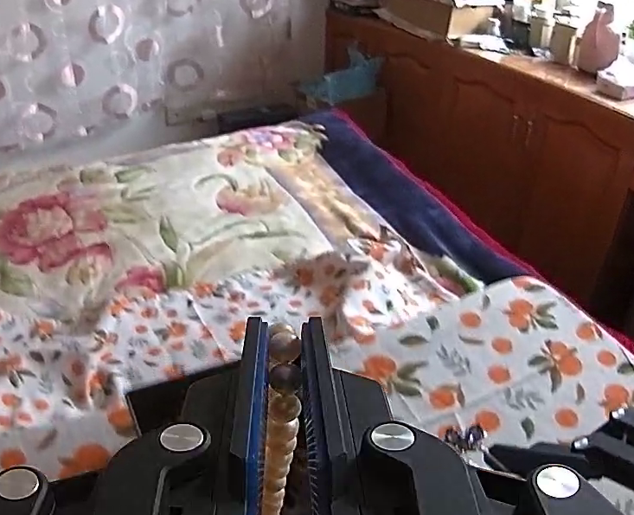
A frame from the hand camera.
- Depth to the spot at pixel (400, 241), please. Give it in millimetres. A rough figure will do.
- 1051 mm.
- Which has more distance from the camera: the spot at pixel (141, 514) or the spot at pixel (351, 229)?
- The spot at pixel (351, 229).
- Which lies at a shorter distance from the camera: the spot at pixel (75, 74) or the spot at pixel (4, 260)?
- The spot at pixel (4, 260).
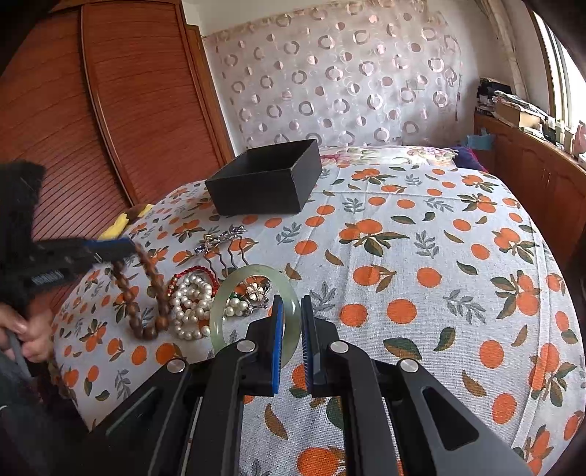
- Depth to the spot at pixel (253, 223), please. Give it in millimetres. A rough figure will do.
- 273 mm.
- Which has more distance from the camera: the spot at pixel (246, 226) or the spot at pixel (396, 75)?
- The spot at pixel (396, 75).
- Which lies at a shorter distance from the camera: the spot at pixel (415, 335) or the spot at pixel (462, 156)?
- The spot at pixel (415, 335).
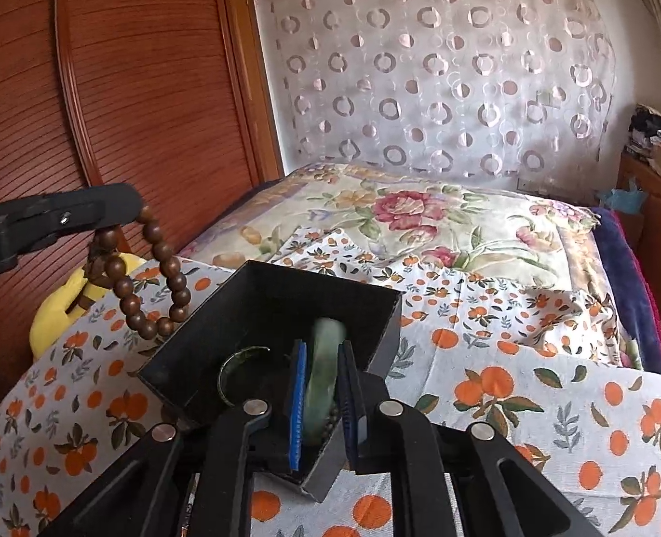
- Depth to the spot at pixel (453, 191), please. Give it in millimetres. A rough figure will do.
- 1070 mm.
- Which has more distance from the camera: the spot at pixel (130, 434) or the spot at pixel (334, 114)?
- The spot at pixel (334, 114).
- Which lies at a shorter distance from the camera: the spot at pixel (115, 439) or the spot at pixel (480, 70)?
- The spot at pixel (115, 439).
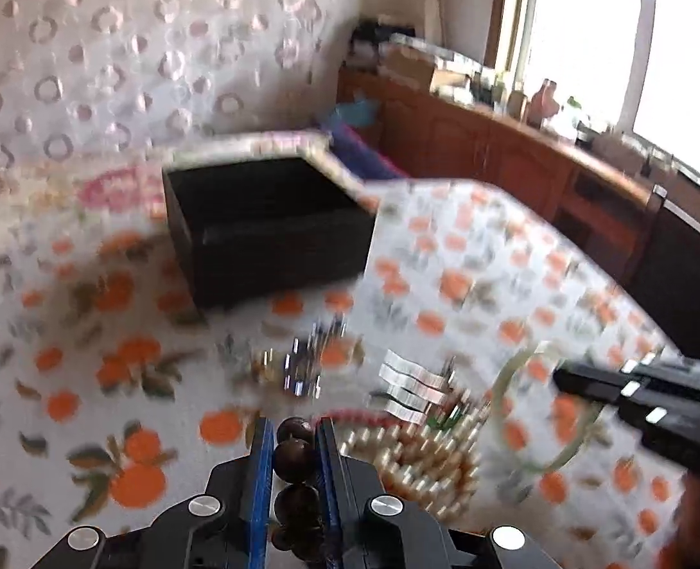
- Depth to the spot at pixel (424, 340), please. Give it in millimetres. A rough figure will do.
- 260 mm.
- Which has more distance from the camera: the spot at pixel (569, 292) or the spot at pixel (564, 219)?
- The spot at pixel (564, 219).
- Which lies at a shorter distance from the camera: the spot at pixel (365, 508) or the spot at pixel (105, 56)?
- The spot at pixel (365, 508).
